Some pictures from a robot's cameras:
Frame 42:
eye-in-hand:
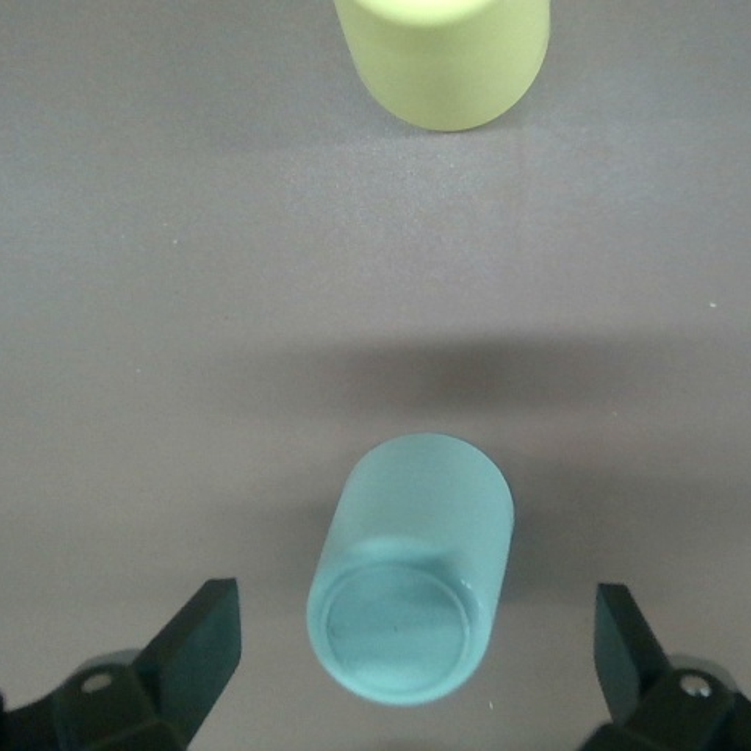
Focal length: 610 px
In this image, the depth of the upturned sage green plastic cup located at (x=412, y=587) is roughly 18cm.
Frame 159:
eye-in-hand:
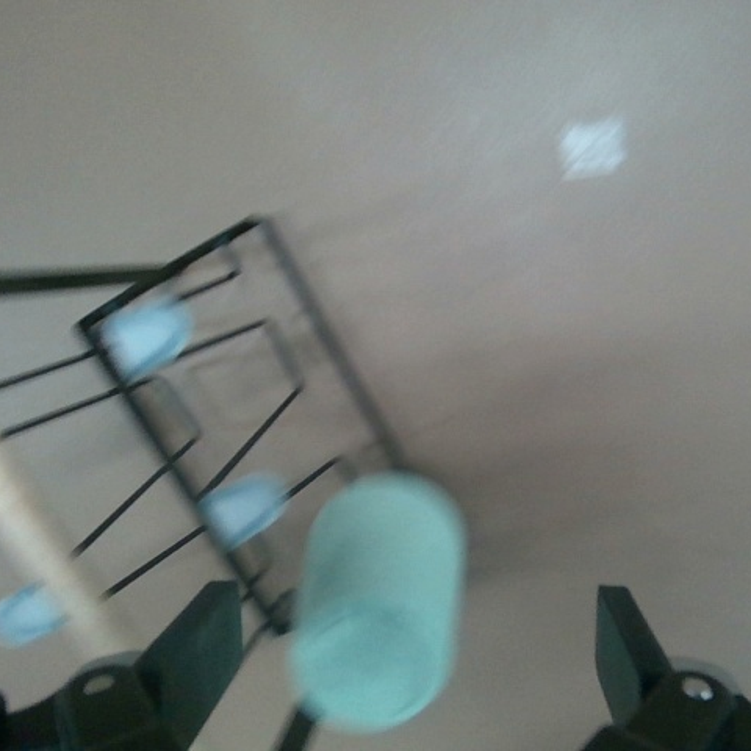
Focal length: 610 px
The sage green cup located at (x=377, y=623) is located 8cm from the end effector's fingertips.
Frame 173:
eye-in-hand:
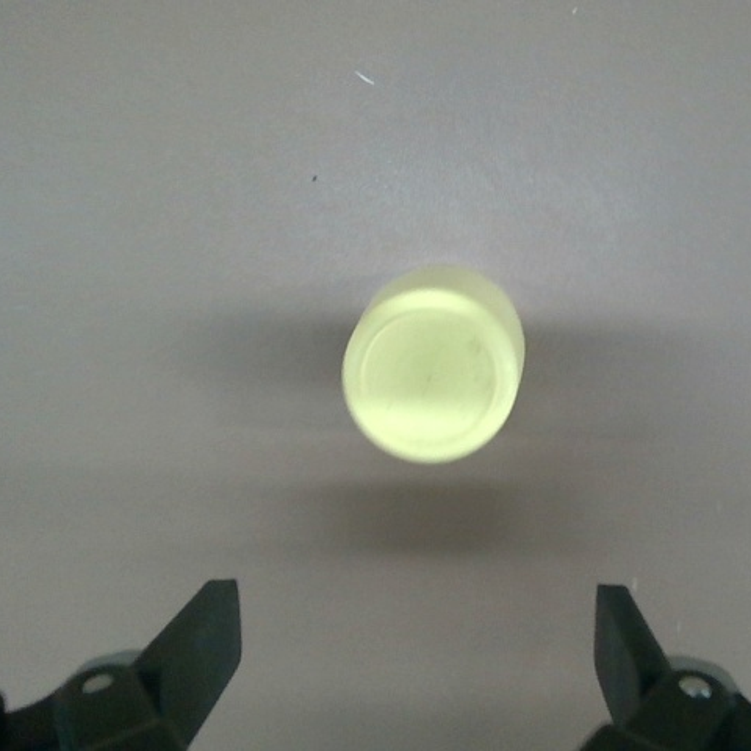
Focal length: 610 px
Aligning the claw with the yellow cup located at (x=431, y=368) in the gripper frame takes 0cm to the right and 6cm up.
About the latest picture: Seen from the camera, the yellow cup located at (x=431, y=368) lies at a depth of 19cm.
